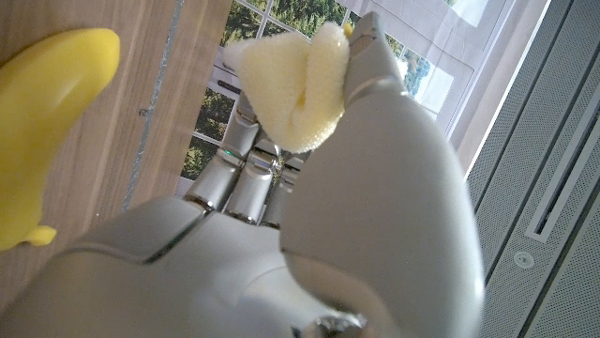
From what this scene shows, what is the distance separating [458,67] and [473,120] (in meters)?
0.184

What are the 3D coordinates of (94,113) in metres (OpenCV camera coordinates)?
(-0.205, -0.057, 0.204)

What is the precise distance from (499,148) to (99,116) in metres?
1.763

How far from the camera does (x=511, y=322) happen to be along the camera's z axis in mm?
1036

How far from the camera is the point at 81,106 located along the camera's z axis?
142 mm

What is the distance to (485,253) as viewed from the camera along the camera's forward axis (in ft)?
3.912

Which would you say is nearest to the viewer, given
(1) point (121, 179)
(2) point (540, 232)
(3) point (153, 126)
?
(1) point (121, 179)

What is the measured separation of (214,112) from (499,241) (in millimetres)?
1527

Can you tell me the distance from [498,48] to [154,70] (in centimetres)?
98.1

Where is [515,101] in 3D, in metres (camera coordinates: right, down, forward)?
(1.242, -0.405, 1.226)

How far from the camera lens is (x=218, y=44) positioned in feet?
1.756

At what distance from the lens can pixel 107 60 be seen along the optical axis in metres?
0.158

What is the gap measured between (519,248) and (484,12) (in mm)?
1062

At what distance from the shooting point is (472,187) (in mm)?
1328

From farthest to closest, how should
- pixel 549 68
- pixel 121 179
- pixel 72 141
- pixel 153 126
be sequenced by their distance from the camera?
pixel 549 68 → pixel 153 126 → pixel 121 179 → pixel 72 141

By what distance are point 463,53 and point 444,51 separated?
0.071 meters

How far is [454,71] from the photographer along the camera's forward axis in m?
0.680

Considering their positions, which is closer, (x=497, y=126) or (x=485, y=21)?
(x=485, y=21)

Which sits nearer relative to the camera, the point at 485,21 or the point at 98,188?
the point at 98,188

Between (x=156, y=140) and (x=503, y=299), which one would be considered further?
(x=503, y=299)

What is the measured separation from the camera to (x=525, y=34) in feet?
2.288

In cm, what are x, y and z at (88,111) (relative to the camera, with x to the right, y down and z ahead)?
(-20.4, -5.7, 19.7)

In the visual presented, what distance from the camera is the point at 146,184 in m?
0.377
